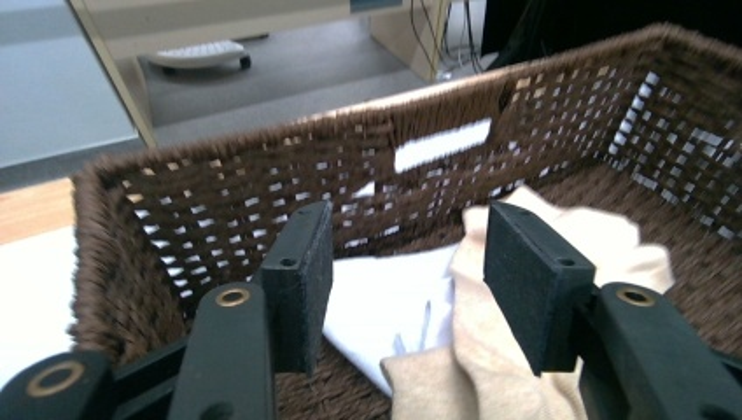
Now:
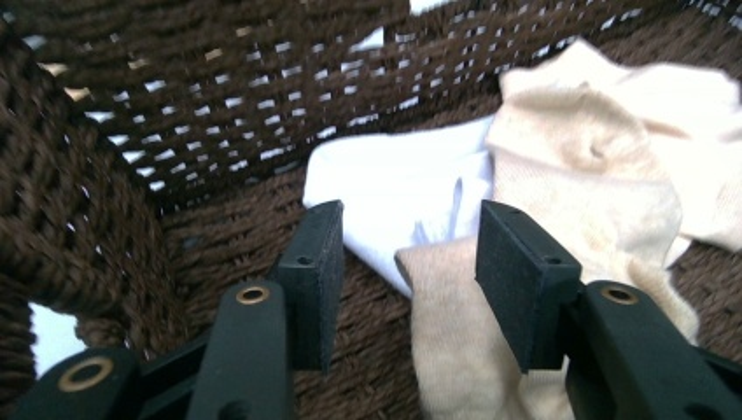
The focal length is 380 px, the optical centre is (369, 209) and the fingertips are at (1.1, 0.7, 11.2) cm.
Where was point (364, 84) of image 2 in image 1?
[358, 220]
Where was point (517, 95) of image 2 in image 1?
[475, 231]
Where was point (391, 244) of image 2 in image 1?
[375, 350]
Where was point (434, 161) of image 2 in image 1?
[410, 282]
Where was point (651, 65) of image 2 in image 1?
[576, 208]
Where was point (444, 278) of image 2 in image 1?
[416, 381]
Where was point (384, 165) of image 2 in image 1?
[370, 283]
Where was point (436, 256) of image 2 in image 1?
[410, 364]
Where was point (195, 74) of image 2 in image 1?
[235, 215]
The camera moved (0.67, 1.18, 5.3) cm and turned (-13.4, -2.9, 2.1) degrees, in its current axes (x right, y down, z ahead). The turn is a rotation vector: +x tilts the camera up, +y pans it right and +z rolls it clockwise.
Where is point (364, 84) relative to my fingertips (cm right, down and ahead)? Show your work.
Same point in image 1: (358, 220)
Lens distortion: small
With the camera's turn undone = (358, 220) rotated by (13.4, 2.9, -2.1) degrees = (376, 130)
Shift in y = 130 - 84 = 46 px
Pixels from centre = 130 - 209 = -79 px
Depth = (focal length * move down - pixels from centre * move ahead) / shift = (380 * 1.18 - (-79) * 5.3) / 46 = (448.4 - (-418.7)) / 46 = 867.1 / 46 = 18.9 cm
Right of the camera = (x - centre x) * depth / focal length = (364 - 369) * 18.9 / 380 = -0.2 cm
Down from the camera = (y - centre y) * depth / focal length = (84 - 209) * 18.9 / 380 = -6.2 cm
Offset = (right, down, depth) - fingertips = (-0.2, -6.2, 18.9) - (1.1, 0.7, 11.2) = (-1.3, -6.9, 7.7) cm
If I closed now, would that point be between the fingertips? no
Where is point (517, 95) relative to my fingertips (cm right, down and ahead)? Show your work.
Same point in image 1: (475, 231)
Lens distortion: small
With the camera's turn undone = (475, 231) rotated by (13.4, 2.9, -2.1) degrees = (497, 137)
Shift in y = 137 - 95 = 42 px
Pixels from centre = 137 - 209 = -72 px
Depth = (focal length * move down - pixels from centre * move ahead) / shift = (380 * 1.18 - (-72) * 5.3) / 42 = (448.4 - (-381.6)) / 42 = 830 / 42 = 19.8 cm
Right of the camera = (x - centre x) * depth / focal length = (517 - 369) * 19.8 / 380 = 7.7 cm
Down from the camera = (y - centre y) * depth / focal length = (95 - 209) * 19.8 / 380 = -5.9 cm
Offset = (right, down, depth) - fingertips = (7.7, -5.9, 19.8) - (1.1, 0.7, 11.2) = (6.6, -6.6, 8.6) cm
If I closed now, would that point be between the fingertips? no
